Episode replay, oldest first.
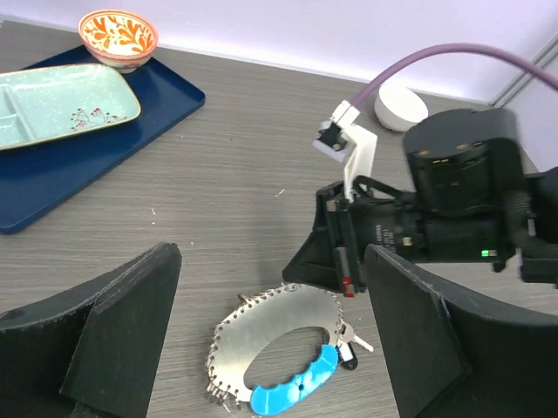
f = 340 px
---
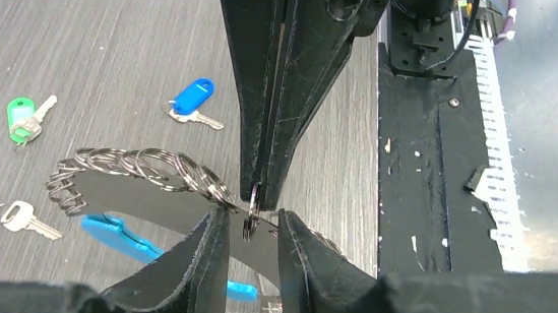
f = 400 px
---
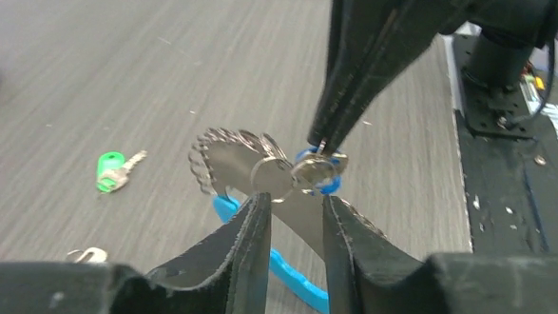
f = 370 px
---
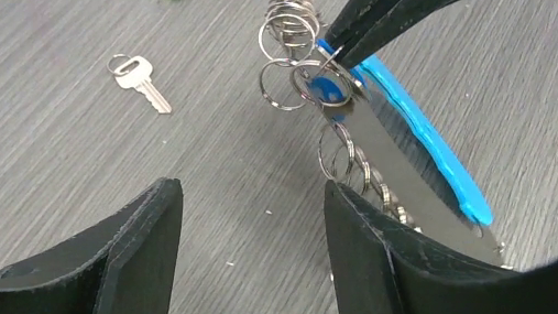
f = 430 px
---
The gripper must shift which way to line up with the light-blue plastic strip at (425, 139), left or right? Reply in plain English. The answer is right.
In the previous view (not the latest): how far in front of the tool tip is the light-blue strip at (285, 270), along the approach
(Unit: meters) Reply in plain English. About 0.025 m.
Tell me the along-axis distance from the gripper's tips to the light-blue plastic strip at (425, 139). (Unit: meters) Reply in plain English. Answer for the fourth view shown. Around 0.069 m forward.
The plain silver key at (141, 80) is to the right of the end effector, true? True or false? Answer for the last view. False
